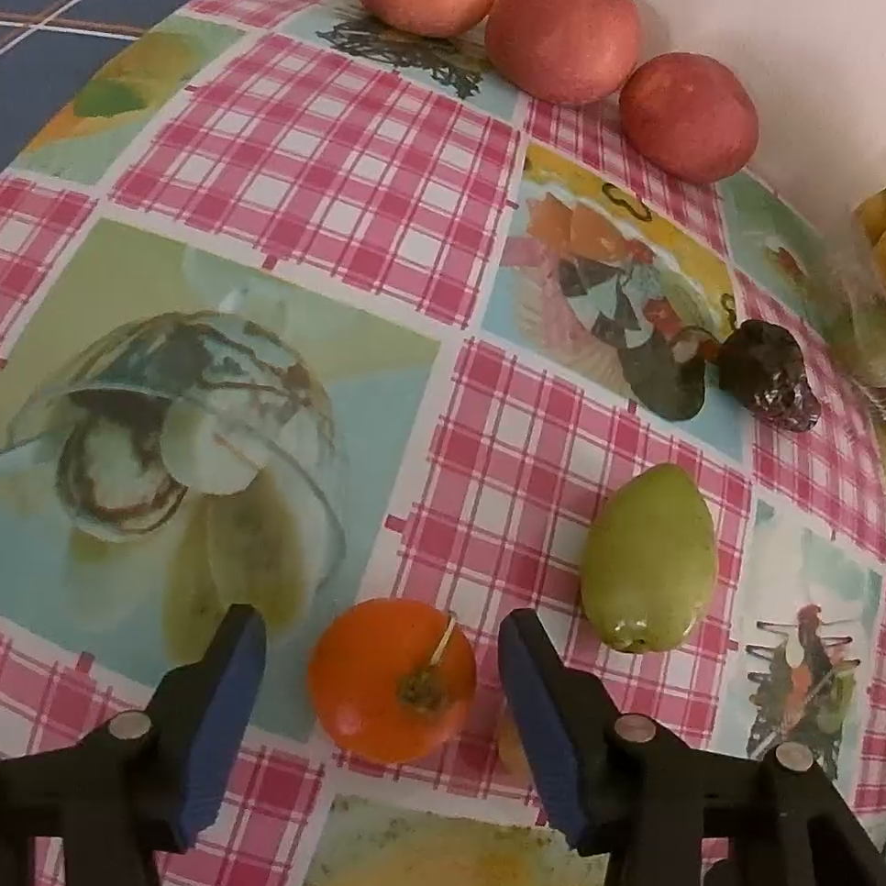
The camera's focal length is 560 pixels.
The physical width of the small round orange fruit at (393, 681) comes out to 3.4 cm.
Of the green pear-shaped fruit at (647, 558) and the small round orange fruit at (393, 681), the camera is farther from the green pear-shaped fruit.
